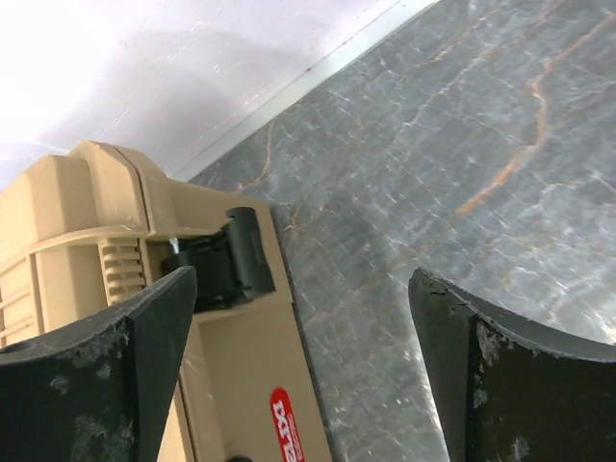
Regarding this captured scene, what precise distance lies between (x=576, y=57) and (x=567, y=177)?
83 mm

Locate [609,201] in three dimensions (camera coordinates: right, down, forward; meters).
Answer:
(0.199, -0.020, 0.244)

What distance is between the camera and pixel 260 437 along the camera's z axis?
0.259 metres

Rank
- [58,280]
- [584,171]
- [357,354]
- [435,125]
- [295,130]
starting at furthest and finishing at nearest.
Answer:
[295,130] > [357,354] > [435,125] > [584,171] > [58,280]

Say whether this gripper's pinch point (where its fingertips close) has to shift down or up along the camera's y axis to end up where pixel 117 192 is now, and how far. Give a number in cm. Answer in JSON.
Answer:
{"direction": "up", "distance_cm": 4.0}

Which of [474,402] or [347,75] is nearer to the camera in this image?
[474,402]

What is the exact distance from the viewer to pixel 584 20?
25.5cm

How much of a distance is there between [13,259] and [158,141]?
0.245 meters

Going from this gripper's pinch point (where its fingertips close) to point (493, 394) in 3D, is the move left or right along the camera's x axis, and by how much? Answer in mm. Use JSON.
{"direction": "right", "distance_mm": 44}

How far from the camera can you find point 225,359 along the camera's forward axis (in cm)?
25.1

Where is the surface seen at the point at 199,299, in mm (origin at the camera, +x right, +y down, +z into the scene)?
(-61, 39, 217)

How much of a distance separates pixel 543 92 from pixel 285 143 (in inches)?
8.78

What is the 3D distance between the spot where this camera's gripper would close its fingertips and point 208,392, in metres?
0.105

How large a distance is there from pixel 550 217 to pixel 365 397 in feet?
0.675

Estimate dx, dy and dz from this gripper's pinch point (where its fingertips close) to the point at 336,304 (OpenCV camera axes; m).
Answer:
(0.030, 0.049, 0.197)

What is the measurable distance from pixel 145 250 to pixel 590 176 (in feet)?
0.941

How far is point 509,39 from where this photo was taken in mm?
278

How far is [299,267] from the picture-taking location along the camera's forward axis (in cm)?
36.7

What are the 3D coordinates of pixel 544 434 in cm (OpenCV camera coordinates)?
(4.4, 3.7, 6.9)

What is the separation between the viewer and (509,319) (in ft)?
0.302

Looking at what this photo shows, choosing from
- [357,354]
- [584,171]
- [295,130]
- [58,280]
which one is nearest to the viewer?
[58,280]

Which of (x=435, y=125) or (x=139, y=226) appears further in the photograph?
(x=435, y=125)

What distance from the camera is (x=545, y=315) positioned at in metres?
0.261

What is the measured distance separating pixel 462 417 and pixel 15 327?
22.6 cm

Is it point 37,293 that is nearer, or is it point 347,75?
point 37,293

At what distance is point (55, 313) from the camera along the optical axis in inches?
7.30

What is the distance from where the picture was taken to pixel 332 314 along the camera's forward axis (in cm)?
34.7
